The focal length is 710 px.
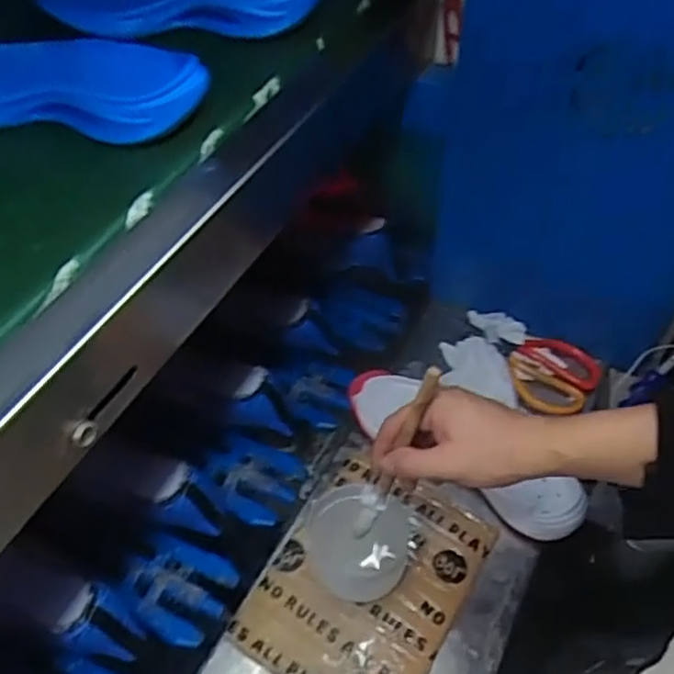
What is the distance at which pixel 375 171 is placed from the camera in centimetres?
96.1

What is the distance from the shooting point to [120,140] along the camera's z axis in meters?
0.51

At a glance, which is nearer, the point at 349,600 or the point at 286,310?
the point at 349,600

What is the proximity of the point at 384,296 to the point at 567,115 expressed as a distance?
442 millimetres

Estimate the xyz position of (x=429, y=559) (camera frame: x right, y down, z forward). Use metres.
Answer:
(0.093, 0.224, 0.711)

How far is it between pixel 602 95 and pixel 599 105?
12 millimetres

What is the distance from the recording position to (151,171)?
0.52 meters

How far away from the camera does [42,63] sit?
57.2 centimetres

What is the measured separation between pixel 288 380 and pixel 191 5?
1.569 ft

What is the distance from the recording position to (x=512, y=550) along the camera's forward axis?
0.74m

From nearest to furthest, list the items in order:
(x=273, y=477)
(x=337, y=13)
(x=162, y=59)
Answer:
(x=162, y=59) < (x=337, y=13) < (x=273, y=477)

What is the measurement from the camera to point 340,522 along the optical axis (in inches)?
27.33

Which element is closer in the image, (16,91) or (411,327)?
(16,91)

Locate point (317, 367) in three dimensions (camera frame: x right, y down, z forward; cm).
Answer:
(-2.6, 4.1, 93.5)

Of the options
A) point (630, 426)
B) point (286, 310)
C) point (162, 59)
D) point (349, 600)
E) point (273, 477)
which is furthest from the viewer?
point (286, 310)

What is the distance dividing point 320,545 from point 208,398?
0.801ft

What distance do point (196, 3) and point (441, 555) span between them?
22.69 inches

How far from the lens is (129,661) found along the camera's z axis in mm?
673

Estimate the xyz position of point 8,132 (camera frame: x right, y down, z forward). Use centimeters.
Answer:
(-24.9, -15.5, 53.6)

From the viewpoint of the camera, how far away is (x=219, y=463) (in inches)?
32.61

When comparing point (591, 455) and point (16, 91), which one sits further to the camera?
point (16, 91)

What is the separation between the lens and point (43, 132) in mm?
532

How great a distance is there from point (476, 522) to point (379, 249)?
437 millimetres
